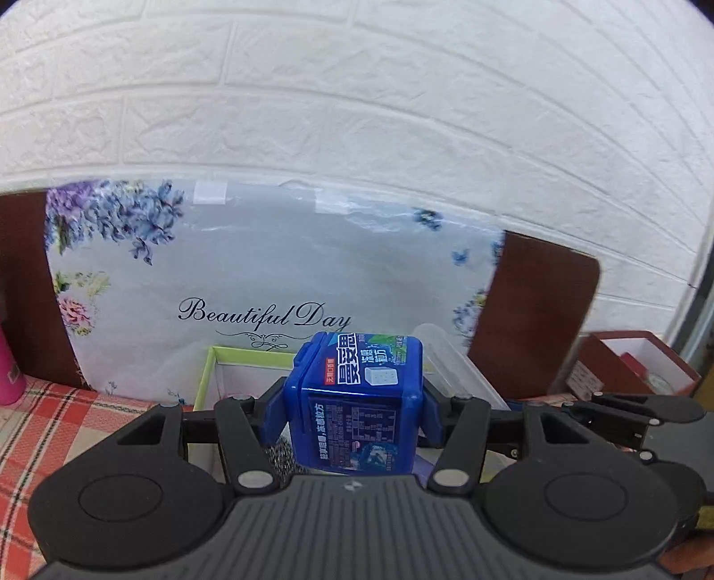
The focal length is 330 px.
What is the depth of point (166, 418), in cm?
8.3
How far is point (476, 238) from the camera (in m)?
0.32
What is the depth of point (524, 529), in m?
0.04
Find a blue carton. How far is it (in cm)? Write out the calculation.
Location: (353, 395)
Opposite edges: (285, 400), (421, 406)
Size in the image = sqrt((421 - 285)^2 + (406 - 400)^2) = 136 px
Actual size ≈ 5.2 cm
Distance from the camera = focal length * actual size / size in the image = 330 * 5.2 / 136 = 12.6 cm
